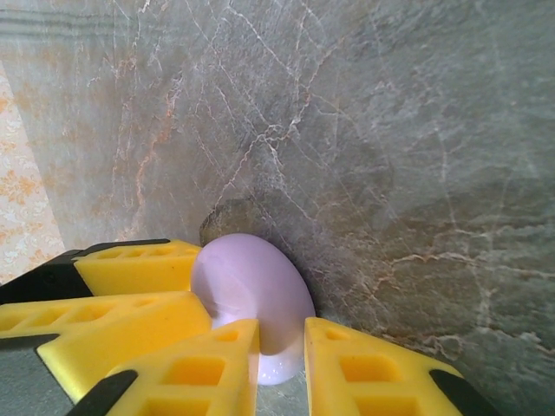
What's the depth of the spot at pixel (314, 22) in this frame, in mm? That's 76 mm.
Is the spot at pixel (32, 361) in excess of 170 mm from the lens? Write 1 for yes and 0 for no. 0
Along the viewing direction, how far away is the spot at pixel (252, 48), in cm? The camera is 9.3 cm from the spot at pixel (252, 48).
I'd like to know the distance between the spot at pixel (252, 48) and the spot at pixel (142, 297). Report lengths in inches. About 3.1 in.
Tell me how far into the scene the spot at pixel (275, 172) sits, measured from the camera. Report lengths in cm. About 10.1 cm.
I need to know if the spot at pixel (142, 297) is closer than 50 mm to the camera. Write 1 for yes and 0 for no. 0
